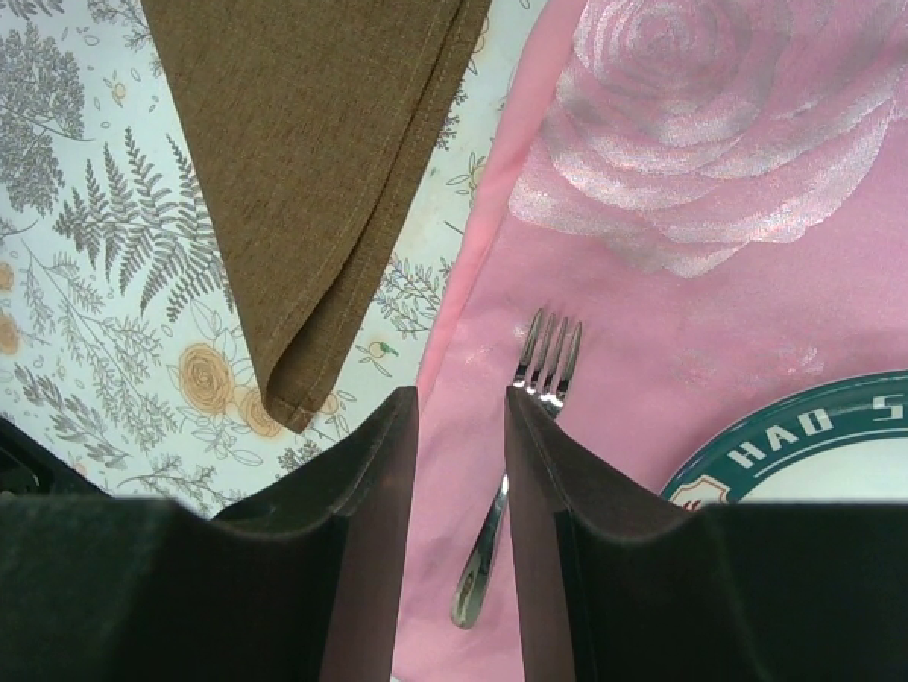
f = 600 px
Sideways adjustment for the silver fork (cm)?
3.5 cm right, more or less.

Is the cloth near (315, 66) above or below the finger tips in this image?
In the image, the cloth near (315, 66) is above the finger tips.

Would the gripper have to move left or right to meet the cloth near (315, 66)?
The answer is left.

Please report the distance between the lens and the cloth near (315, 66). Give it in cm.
26.5 cm, roughly.

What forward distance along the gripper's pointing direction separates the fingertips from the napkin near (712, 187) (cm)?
That'd be 8.9 cm.

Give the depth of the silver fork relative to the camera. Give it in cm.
I'd estimate 24.4 cm.

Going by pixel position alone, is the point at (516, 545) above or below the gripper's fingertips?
In the image, the point at (516, 545) is below the gripper's fingertips.

